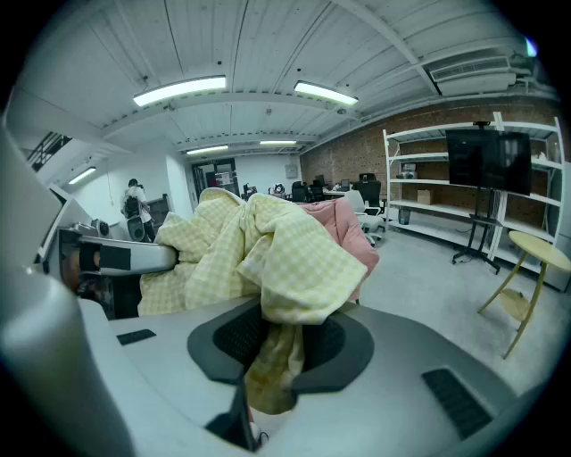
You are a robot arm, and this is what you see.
(1) the depth at the spot at pixel (x=346, y=219)? Measure in feet.
Solution: 3.5
(2) What's the camera depth reading for the cloth at (x=277, y=267)? Measure in feet.
Solution: 0.3
(3) The spot at pixel (x=349, y=141) — depth? Measure in feet.
Solution: 11.3
(4) between the spot at pixel (x=227, y=117) and the spot at pixel (x=266, y=158) which is further from camera
Solution: spot at pixel (x=266, y=158)
(5) From where this photo was taken, how far away is the spot at pixel (x=220, y=156)? Measure in feet.
Solution: 14.8
